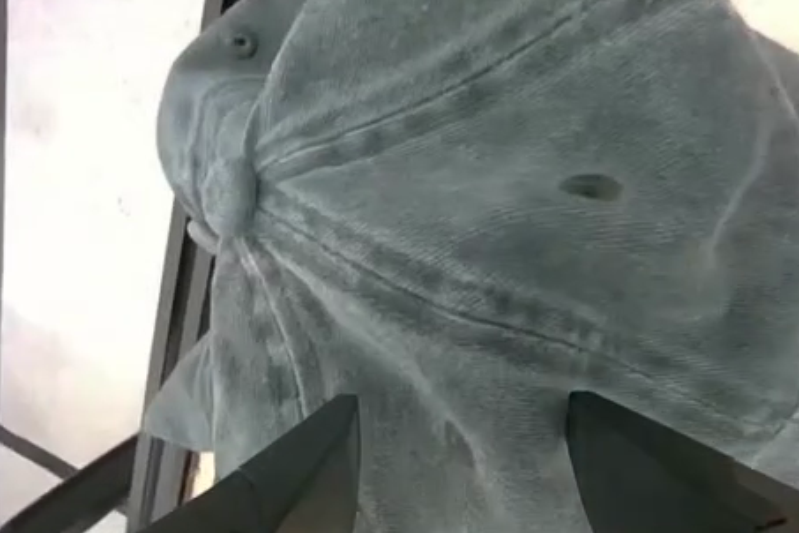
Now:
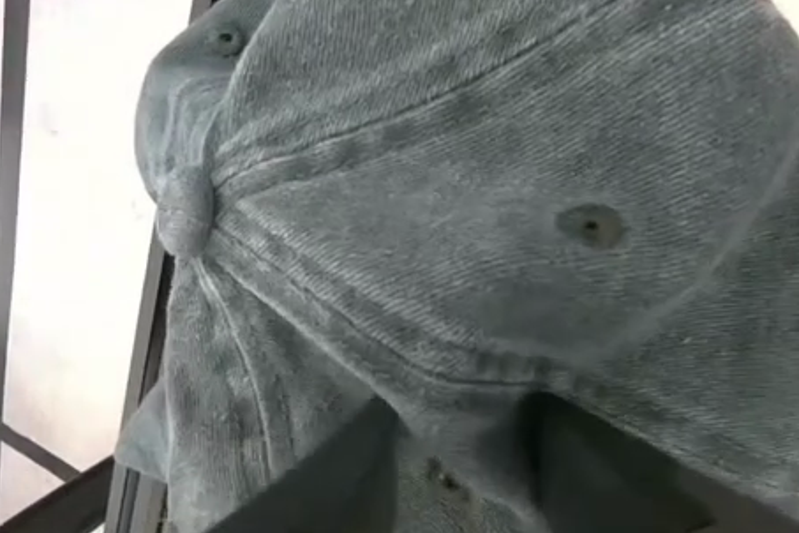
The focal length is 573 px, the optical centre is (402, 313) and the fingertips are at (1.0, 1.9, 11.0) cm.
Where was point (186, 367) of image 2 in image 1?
[229, 339]
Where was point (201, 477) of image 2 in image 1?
[246, 435]
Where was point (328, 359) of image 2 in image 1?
[355, 323]
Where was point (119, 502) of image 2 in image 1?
[144, 477]
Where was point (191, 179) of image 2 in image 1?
[236, 166]
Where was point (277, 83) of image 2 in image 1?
[311, 82]
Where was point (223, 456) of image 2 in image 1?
[264, 416]
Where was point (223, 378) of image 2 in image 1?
[262, 346]
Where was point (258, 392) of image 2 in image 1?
[293, 358]
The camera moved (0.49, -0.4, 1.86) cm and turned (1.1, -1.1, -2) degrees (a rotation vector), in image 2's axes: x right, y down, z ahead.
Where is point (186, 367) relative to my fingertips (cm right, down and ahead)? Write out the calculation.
In image 1: (229, 339)
Lens distortion: small
Corrected for the turn = (229, 339) rotated by (-1.1, 1.1, 2) degrees = (240, 344)
Disparity in x = 240 - 186 = 54 px
Pixels from centre = 240 - 402 = -162 px
Depth = (focal length × move right - pixels from centre × move ahead) / disparity = (573 × 0.49 - (-162) × 1.86) / 54 = (280.77 - (-301.32)) / 54 = 582.09 / 54 = 10.8 cm
Right of the camera = (x - centre x) × depth / focal length = (186 - 402) × 10.8 / 573 = -4.1 cm
Down from the camera = (y - centre y) × depth / focal length = (367 - 313) × 10.8 / 573 = 1.0 cm
From the fingertips = (right, down, depth) - fingertips = (-4.1, 1.0, 10.8) - (1.0, 1.9, 11.0) = (-5.1, -0.9, -0.2) cm
Between the fingers? no
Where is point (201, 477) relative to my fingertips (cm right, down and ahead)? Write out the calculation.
In image 1: (246, 435)
Lens distortion: small
Corrected for the turn = (246, 435) rotated by (-1.1, 1.1, 2) degrees = (253, 441)
Disparity in x = 253 - 201 = 52 px
Pixels from centre = 253 - 402 = -149 px
Depth = (focal length × move right - pixels from centre × move ahead) / disparity = (573 × 0.49 - (-149) × 1.86) / 52 = (280.77 - (-277.14)) / 52 = 557.91 / 52 = 10.7 cm
Right of the camera = (x - centre x) × depth / focal length = (201 - 402) × 10.7 / 573 = -3.8 cm
Down from the camera = (y - centre y) × depth / focal length = (477 - 313) × 10.7 / 573 = 3.1 cm
From the fingertips = (right, down, depth) - fingertips = (-3.8, 3.1, 10.7) - (1.0, 1.9, 11.0) = (-4.8, 1.2, -0.3) cm
Between the fingers? maybe
